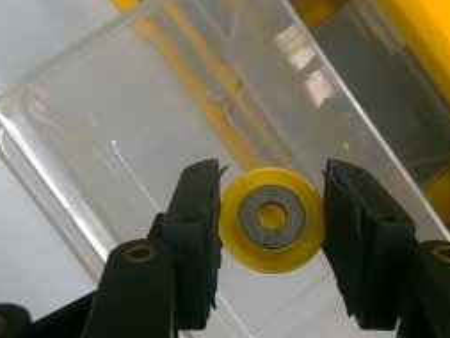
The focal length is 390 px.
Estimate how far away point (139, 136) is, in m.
0.378
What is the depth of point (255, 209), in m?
0.091
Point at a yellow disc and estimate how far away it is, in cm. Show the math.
Pixel: (271, 226)
Edges: (272, 168), (272, 273)
Size in pixels = 273 − 168 = 105 px
Physical size ≈ 2.5 cm
Depth = focal length × physical size / size in pixels = 390 × 2.5 / 105 = 9.3 cm
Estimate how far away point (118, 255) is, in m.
0.072
